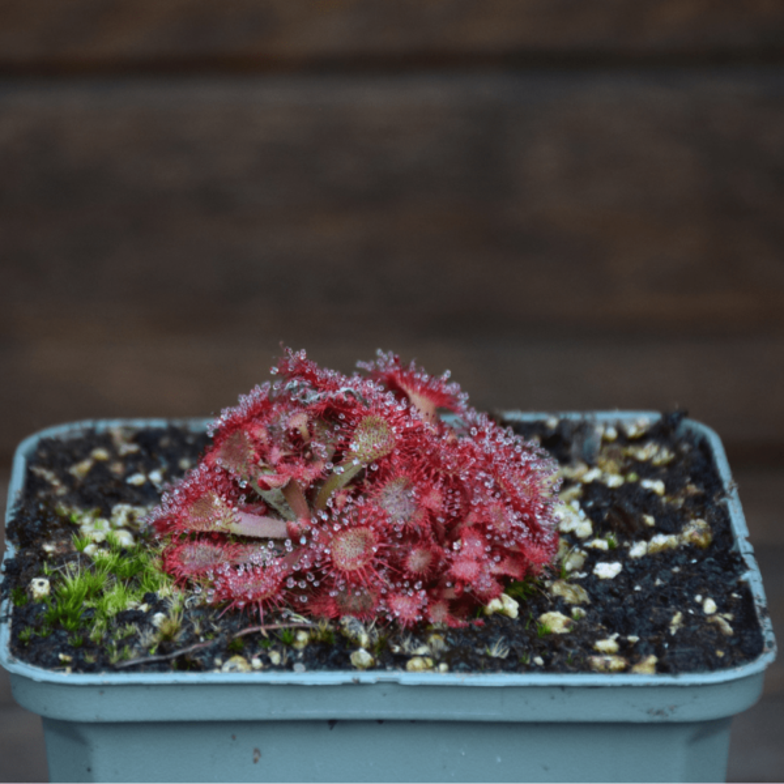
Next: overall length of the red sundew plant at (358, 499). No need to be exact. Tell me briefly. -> The longest measurement of the red sundew plant at (358, 499) is around 5 cm.
